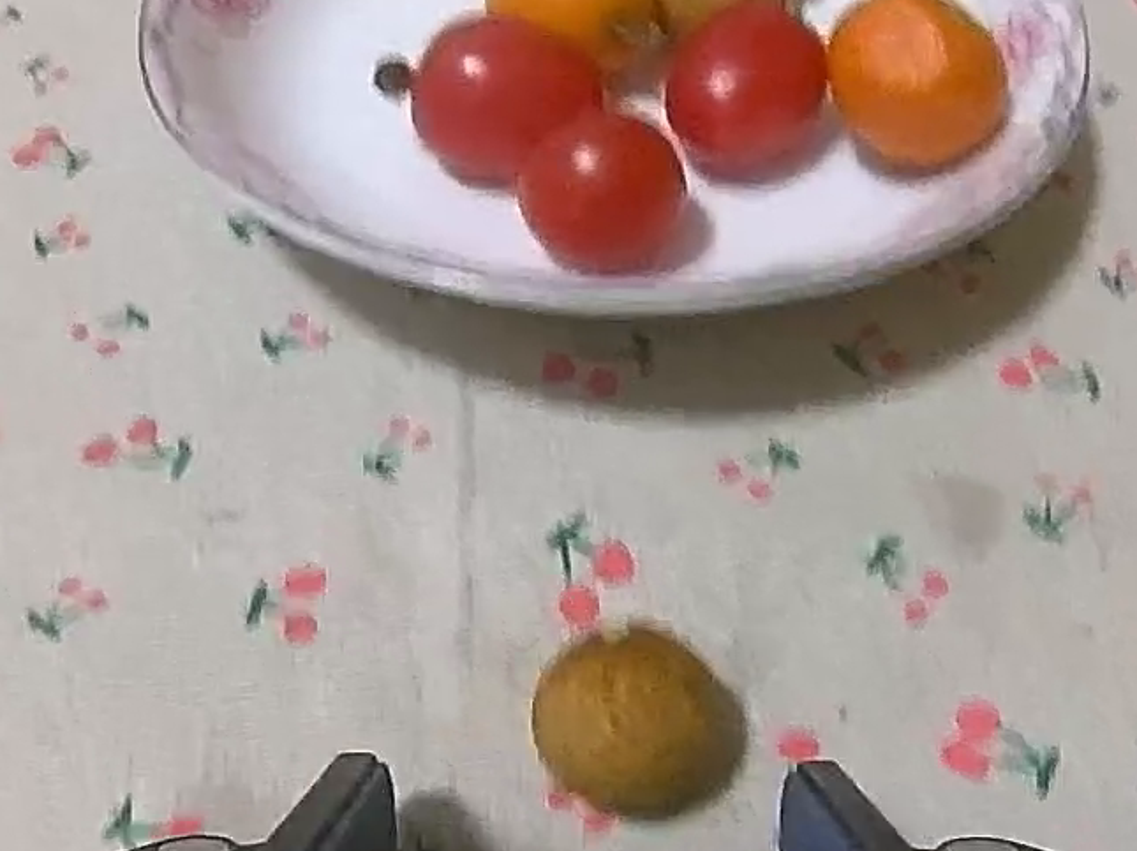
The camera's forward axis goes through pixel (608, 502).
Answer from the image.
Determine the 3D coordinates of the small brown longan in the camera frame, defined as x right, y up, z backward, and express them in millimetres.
(5, -30, -169)
